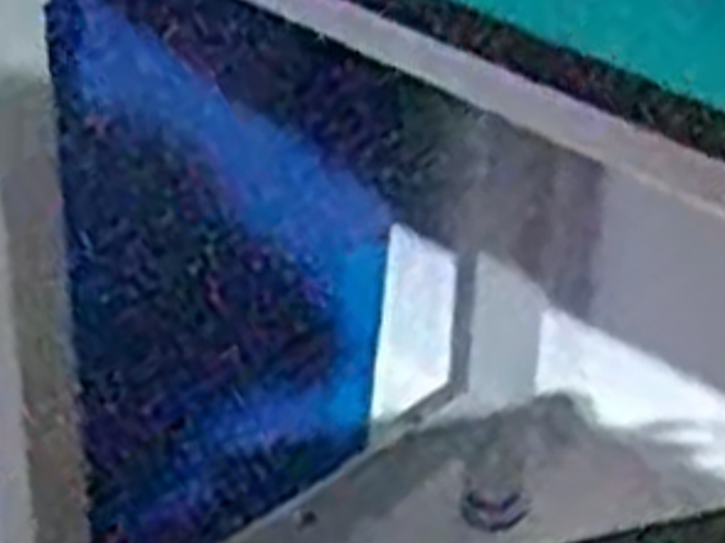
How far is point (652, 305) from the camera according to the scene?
1450 millimetres

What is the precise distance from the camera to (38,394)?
108.4 cm

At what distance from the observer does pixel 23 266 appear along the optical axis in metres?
1.004

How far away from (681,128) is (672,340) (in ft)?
3.097

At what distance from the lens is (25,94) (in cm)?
92.5

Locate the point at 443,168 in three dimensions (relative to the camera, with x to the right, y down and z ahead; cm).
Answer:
(6.1, -7.7, 139.9)

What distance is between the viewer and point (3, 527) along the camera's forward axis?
112.1 centimetres

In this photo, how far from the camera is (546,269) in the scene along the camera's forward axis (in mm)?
1444

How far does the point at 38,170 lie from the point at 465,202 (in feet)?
1.686

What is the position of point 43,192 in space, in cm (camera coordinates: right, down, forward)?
(-16.3, -4.0, 97.5)

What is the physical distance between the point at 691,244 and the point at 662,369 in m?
0.111

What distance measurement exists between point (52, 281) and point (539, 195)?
490mm

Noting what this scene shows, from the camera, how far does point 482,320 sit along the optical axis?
1463 millimetres

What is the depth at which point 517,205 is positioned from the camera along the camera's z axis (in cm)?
141.4

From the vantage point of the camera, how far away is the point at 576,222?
1419 mm

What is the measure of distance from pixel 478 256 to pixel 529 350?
3.53 inches

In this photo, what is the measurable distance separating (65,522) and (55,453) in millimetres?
59

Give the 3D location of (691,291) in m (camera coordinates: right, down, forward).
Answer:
(0.256, 0.015, 1.437)
